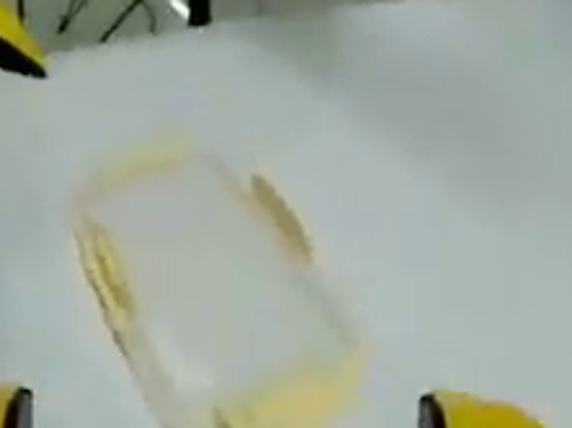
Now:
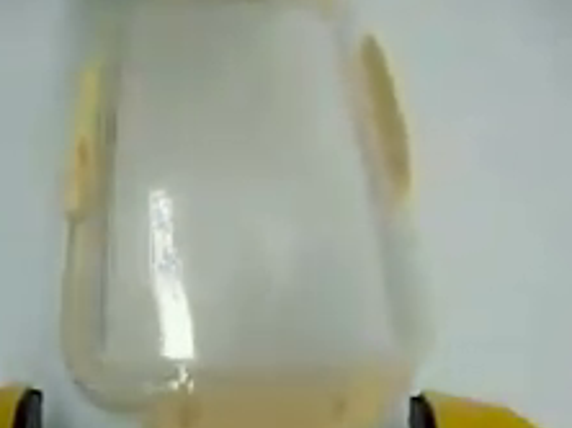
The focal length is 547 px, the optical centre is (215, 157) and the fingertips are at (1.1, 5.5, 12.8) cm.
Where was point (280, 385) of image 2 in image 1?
[290, 383]
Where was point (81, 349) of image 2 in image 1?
[162, 409]
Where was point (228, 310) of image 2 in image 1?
[238, 357]
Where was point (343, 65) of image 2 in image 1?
[243, 198]
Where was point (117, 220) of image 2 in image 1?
[147, 328]
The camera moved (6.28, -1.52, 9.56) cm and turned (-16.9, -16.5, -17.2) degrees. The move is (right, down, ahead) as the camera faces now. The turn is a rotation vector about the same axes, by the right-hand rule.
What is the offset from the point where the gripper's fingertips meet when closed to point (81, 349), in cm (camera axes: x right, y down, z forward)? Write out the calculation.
Match in image 1: (162, 409)
Lens distortion: large, but it has little effect on this depth
Without the rotation = (162, 409) rotated by (16.9, 16.5, 17.2) degrees = (274, 232)
Shift in x = 274 - 81 = 193 px
Pixels from centre = 274 - 215 = 59 px
Depth = (focal length * move right - pixels from centre * move ahead) / shift = (547 * 6.28 - 59 * 9.56) / 193 = (3435.16 - 564.04) / 193 = 2871.12 / 193 = 14.9 cm
Right of the camera ~ -3.9 cm
Down from the camera ~ 5.6 cm
Offset = (right, down, depth) - fingertips = (-3.9, 5.6, 14.9) - (1.1, 5.5, 12.8) = (-5.0, 0.1, 2.1) cm
If I closed now, would that point be between the fingertips? no
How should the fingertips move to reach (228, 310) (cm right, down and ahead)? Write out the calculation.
Match in image 1: (238, 357)
Lens distortion: small
Without the rotation = (238, 357) rotated by (16.9, 16.5, 17.2) degrees = (358, 214)
Shift in x = 358 - 228 = 130 px
Pixels from centre = 358 - 215 = 143 px
Depth = (focal length * move right - pixels from centre * move ahead) / shift = (547 * 6.28 - 143 * 9.56) / 130 = (3435.16 - 1367.08) / 130 = 2068.08 / 130 = 15.9 cm
Right of the camera ~ 0.4 cm
Down from the camera ~ 4.6 cm
Offset = (right, down, depth) - fingertips = (0.4, 4.6, 15.9) - (1.1, 5.5, 12.8) = (-0.7, -0.9, 3.1) cm
If I closed now, would that point be between the fingertips? no
